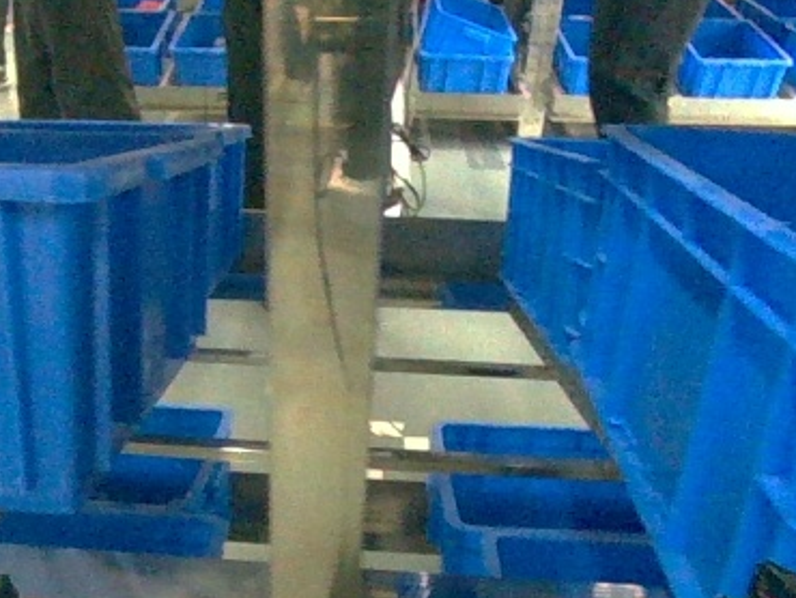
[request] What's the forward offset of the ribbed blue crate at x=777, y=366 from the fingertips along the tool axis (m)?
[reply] 0.197 m
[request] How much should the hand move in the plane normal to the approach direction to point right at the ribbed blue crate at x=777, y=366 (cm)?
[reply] Right 16.0 cm; down 8.1 cm
